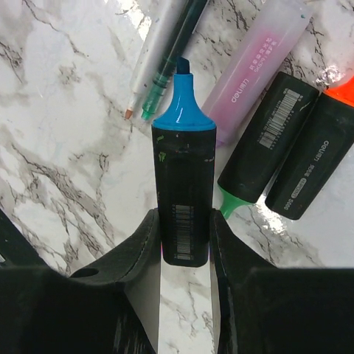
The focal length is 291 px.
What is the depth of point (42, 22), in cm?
18.1
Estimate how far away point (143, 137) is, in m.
0.194
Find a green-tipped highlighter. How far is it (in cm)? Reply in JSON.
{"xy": [272, 140], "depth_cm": 15.9}
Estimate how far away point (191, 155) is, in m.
0.117
